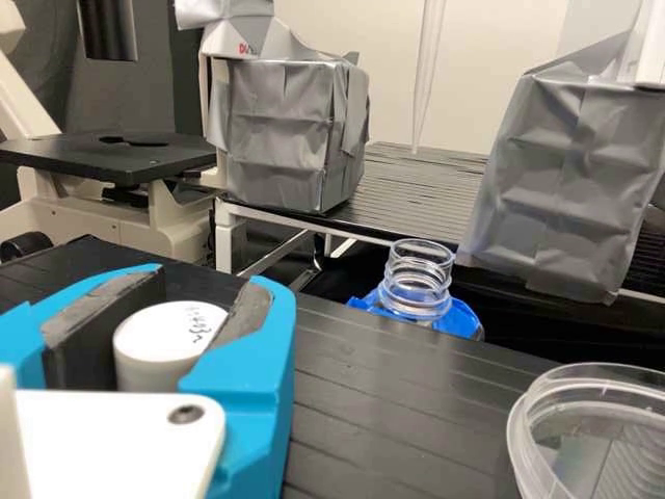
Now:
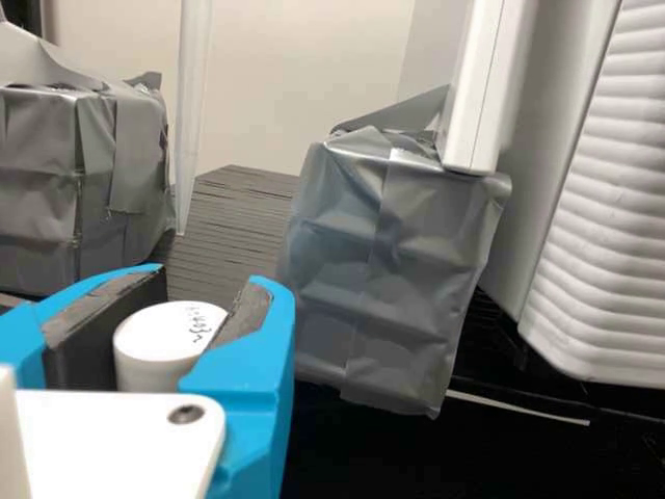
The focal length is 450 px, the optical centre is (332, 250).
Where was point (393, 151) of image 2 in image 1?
[589, 77]
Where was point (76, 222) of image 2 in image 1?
[326, 156]
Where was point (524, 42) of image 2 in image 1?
out of view
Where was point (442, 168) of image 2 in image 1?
[632, 88]
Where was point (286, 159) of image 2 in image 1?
[426, 136]
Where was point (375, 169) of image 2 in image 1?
[575, 92]
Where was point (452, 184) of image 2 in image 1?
[641, 100]
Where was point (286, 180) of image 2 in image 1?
[432, 152]
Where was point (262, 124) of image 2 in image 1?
[405, 104]
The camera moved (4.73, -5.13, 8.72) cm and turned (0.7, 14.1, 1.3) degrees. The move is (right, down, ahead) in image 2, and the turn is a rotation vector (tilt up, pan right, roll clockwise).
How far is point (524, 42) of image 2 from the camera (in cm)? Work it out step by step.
In image 1: out of view, so can't triangulate
Depth ≈ 17.4 cm
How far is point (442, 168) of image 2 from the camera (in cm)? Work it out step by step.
In image 1: (632, 88)
Lens distortion: small
Corrected for the turn = (632, 88) rotated by (-0.7, -14.1, -1.3) degrees = (488, 108)
Disparity in y = 108 − 168 = -60 px
Pixels from centre = 108 − 250 = -142 px
Depth = (focal length × move down − pixels from centre × move ahead) ÷ disparity = (450 × (-5.13) − (-142) × 8.72) ÷ (-60) = (-2308.5 − (-1238.24)) ÷ (-60) = -1070.26 ÷ (-60) = 17.8 cm
